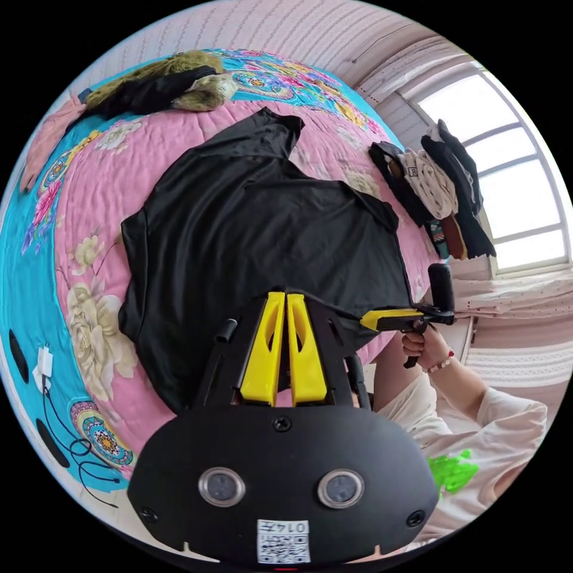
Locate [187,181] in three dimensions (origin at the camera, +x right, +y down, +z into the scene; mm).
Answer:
(-183, -199, 230)

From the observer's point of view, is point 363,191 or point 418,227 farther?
point 418,227

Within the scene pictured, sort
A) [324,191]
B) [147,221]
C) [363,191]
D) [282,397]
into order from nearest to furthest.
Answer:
[147,221], [282,397], [324,191], [363,191]

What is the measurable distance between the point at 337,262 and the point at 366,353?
0.247 meters

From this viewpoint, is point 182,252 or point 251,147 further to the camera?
point 251,147

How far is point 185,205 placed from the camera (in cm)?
22.7

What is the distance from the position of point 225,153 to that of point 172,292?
294 mm

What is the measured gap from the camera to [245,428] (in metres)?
0.043

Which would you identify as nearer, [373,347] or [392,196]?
[373,347]

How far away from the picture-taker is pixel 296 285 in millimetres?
302

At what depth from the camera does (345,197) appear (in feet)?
1.346

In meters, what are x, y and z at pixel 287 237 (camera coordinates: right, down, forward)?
(-0.004, -0.104, 0.310)

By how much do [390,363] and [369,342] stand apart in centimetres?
25.9

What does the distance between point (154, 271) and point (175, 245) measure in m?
0.051

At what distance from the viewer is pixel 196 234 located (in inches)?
9.34

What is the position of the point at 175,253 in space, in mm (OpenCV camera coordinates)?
(-174, -59, 218)

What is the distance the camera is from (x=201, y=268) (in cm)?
23.8

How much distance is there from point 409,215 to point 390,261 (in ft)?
1.219

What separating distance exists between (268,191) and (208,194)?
0.388 feet

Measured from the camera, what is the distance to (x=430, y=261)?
64.9cm

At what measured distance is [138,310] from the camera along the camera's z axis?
18.2 centimetres

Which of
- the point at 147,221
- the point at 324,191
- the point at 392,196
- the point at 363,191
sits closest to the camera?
the point at 147,221

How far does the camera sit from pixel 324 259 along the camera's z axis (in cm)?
34.2
